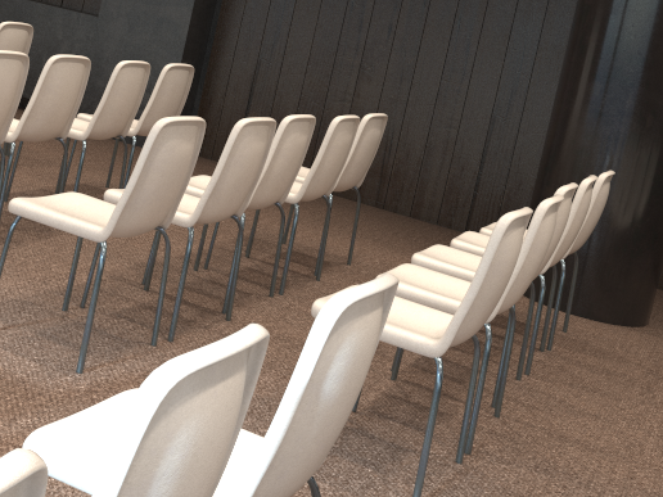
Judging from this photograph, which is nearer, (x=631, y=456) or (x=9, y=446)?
(x=9, y=446)

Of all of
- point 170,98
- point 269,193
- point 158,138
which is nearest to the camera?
point 158,138

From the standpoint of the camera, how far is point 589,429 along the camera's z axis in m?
4.69

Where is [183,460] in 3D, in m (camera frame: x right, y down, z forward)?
(-0.19, 0.26, 1.46)

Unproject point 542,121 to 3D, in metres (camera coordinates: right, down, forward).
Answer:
(1.53, -0.93, 8.37)

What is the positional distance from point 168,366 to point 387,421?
2.85 m

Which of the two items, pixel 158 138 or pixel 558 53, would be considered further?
pixel 558 53

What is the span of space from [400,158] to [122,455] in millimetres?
7486

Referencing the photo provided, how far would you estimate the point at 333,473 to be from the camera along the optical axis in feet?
11.8

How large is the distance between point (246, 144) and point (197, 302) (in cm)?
94

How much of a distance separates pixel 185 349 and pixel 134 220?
691 millimetres

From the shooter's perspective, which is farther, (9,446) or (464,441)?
(464,441)

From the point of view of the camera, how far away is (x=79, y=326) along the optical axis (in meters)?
4.30

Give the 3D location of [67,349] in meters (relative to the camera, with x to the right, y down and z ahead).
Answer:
(-0.93, 0.36, 4.02)

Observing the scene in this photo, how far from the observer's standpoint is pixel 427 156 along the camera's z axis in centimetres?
868

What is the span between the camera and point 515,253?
3.53 meters

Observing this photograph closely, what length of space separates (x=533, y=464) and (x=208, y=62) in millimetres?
5759

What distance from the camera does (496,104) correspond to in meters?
8.46

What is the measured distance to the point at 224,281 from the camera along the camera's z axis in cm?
549

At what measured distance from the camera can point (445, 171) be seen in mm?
8649

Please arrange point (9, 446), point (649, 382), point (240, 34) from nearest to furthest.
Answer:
point (9, 446) < point (649, 382) < point (240, 34)

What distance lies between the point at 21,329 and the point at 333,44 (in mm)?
5199

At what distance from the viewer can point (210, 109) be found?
921 centimetres
